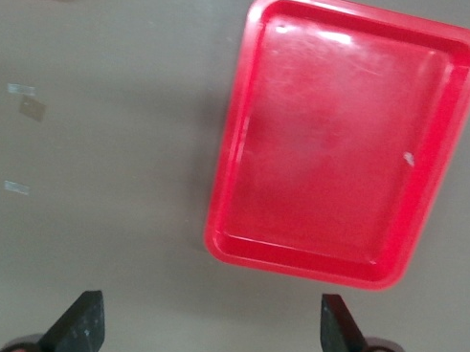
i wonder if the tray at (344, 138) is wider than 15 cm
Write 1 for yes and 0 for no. 1
